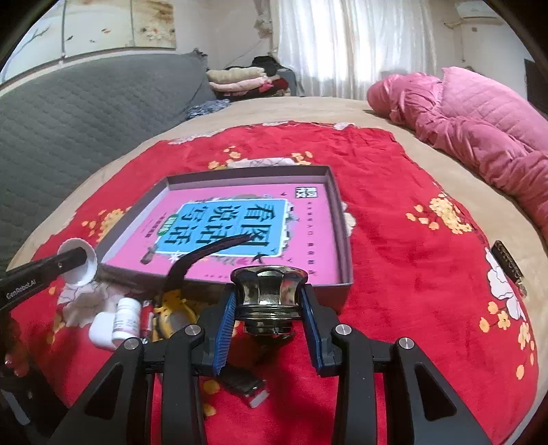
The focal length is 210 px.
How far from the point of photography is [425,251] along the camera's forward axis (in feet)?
0.657

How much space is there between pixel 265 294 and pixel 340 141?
50.0cm

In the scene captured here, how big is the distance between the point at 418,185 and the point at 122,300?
0.466m

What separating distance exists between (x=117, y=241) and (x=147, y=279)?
0.130m

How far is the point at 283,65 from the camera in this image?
79.90 inches

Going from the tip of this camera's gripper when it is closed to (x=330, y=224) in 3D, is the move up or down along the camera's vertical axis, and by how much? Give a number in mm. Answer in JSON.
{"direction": "up", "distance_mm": 49}

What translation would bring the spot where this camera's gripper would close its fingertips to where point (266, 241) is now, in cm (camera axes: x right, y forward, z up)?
(-0.5, 10.7, 2.9)

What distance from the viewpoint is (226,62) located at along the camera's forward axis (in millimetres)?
1862

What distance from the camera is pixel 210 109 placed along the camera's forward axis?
4.061ft

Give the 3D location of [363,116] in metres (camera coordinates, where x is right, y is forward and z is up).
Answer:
(0.438, 0.806, 0.554)

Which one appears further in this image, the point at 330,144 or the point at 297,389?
the point at 330,144

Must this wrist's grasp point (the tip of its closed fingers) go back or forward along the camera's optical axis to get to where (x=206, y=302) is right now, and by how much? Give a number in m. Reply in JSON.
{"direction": "forward", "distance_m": 0.058}

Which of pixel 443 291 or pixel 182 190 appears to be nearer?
pixel 443 291

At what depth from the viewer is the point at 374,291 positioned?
0.175m

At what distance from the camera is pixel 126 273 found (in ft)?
0.602

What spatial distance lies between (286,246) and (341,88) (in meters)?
2.762

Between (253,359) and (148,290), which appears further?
(148,290)

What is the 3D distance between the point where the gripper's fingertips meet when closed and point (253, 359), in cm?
6.4

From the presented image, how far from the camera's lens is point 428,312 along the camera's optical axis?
0.145 meters

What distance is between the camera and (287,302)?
102 millimetres

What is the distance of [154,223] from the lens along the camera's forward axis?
0.294 metres

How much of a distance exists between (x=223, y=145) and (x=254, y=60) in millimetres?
2483

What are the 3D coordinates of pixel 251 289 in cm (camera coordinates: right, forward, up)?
(-1.0, 10.4, -2.7)

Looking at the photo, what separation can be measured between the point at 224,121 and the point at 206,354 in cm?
98.1

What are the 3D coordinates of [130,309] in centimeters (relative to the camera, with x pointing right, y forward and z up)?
(-12.9, 15.5, -6.9)

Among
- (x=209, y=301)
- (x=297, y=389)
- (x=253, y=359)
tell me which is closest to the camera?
(x=297, y=389)

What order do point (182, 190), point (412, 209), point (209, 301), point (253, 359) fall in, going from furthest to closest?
1. point (182, 190)
2. point (412, 209)
3. point (209, 301)
4. point (253, 359)
